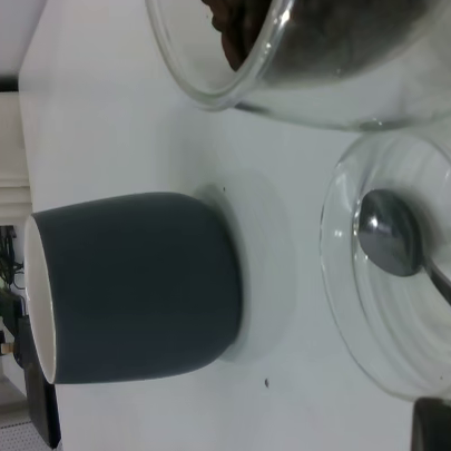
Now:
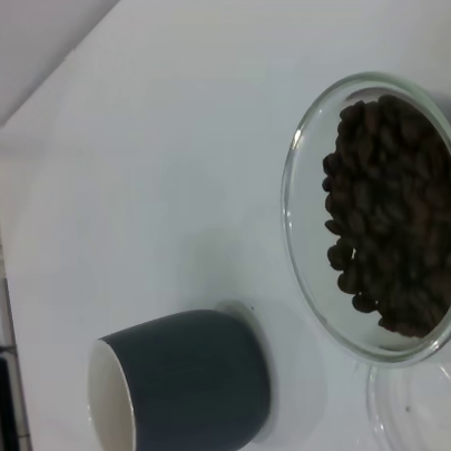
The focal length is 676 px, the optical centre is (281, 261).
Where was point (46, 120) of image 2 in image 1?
[53, 31]
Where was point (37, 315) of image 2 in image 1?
hidden
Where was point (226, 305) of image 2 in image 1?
[200, 194]
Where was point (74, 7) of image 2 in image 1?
out of view
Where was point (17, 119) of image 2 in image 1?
[34, 41]
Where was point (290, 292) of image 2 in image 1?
[260, 155]
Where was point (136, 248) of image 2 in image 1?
[124, 151]
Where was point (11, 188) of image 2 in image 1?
[33, 121]
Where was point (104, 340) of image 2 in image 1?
[31, 214]
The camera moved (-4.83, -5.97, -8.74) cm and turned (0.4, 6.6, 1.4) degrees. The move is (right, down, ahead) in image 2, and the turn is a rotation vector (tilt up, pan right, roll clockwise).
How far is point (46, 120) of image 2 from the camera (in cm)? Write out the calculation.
Match in image 1: (53, 31)
Lens distortion: small
Without the rotation = (53, 31) rotated by (-0.4, -6.6, -1.4) degrees = (-43, 32)
Parallax in x = -43 - 46 = -89 px
Pixels from centre = -43 - 281 = -324 px
Depth = (focal length * move right - pixels from centre * move ahead) / parallax = (676 * (-4.83) - (-324) * (-8.74)) / (-89) = (-3265.08 - 2831.76) / (-89) = -6096.84 / (-89) = 68.5 cm
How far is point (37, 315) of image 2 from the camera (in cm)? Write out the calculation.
Match in image 1: hidden, so can't triangulate
Depth by eye: about 82.6 cm
